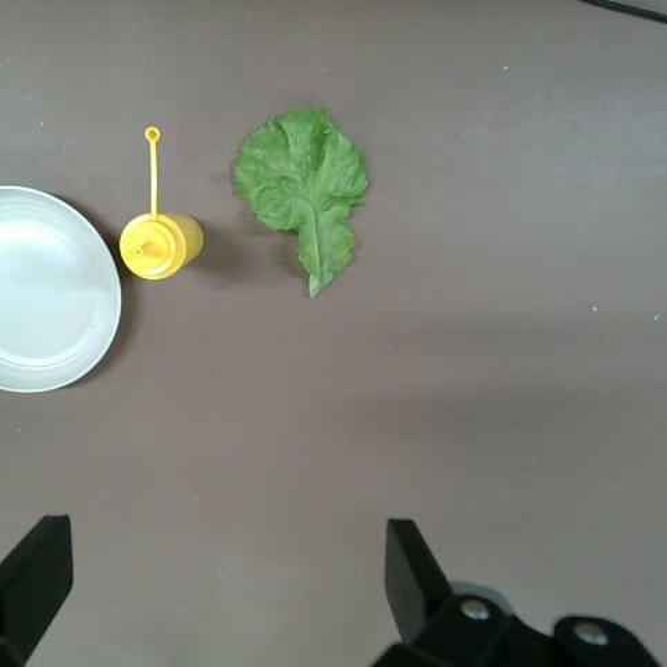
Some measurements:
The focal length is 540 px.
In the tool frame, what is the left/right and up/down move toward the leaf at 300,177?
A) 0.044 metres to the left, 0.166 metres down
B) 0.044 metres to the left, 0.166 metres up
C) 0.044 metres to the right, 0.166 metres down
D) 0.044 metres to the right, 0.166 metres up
D)
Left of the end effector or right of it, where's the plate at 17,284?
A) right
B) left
B)
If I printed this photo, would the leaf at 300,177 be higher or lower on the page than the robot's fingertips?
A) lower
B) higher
B)
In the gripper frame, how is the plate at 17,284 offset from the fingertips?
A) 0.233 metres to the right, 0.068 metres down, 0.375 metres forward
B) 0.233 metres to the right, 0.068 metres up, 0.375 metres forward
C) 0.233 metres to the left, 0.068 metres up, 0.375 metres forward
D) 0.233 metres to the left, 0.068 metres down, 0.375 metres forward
C)
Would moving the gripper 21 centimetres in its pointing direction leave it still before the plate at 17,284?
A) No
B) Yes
B)
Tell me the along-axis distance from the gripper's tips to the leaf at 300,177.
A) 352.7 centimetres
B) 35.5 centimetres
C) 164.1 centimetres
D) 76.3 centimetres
B)
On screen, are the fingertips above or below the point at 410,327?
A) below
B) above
A)
